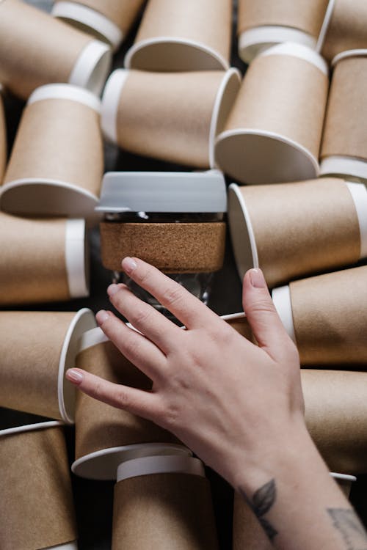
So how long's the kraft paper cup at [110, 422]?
The maximum extent of the kraft paper cup at [110, 422] is roughly 106 mm.
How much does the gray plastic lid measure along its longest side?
The object referred to as the gray plastic lid is roughly 87 mm long.
